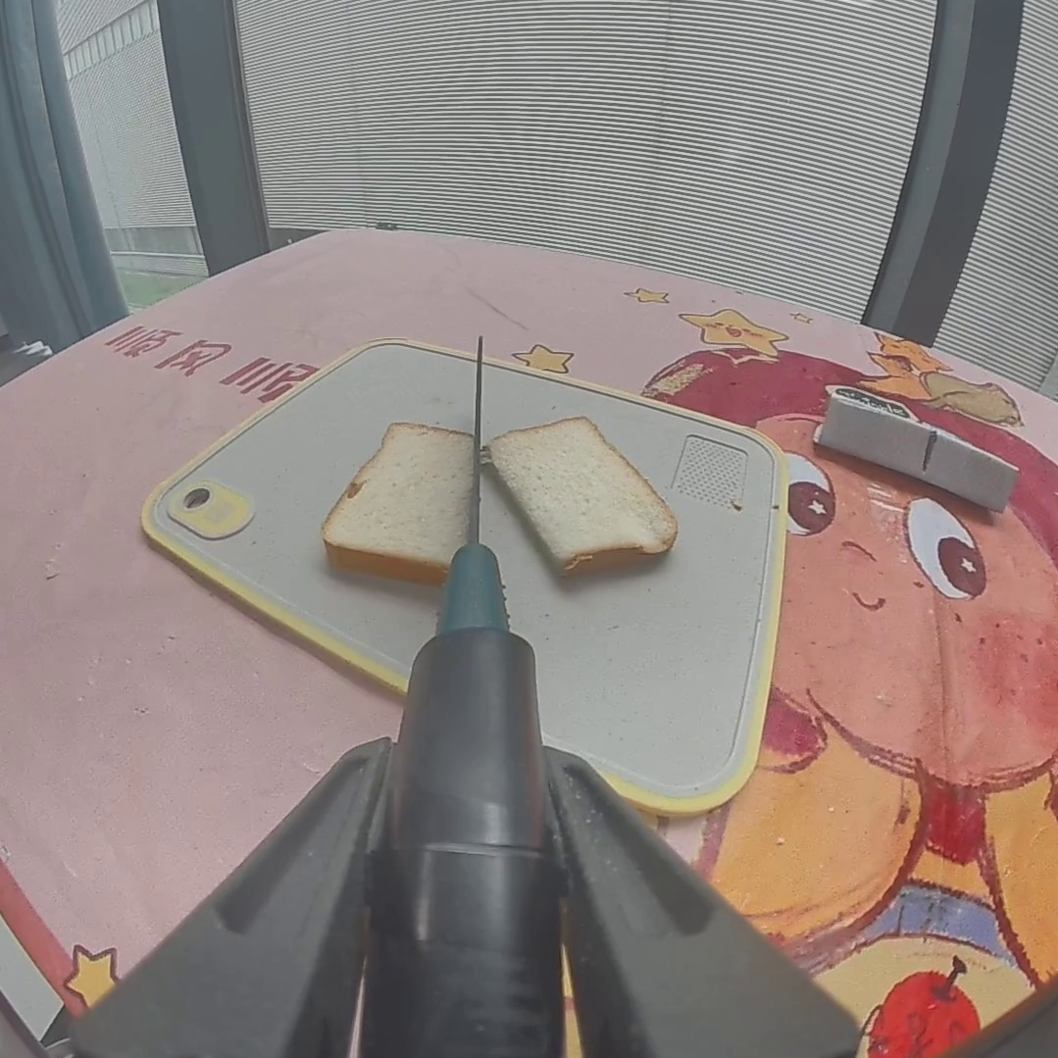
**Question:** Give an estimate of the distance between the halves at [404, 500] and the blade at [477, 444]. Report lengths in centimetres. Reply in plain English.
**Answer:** The real-world distance between the halves at [404, 500] and the blade at [477, 444] is approximately 4.1 centimetres.

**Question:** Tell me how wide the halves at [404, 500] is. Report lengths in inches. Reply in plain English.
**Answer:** The breadth of the halves at [404, 500] is about 1.9 inches.

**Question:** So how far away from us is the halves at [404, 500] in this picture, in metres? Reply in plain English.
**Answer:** The range from the camera to the halves at [404, 500] is 0.192 metres.

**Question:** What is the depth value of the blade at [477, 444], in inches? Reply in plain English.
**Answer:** The z-distance from the camera to the blade at [477, 444] is 8.3 inches.

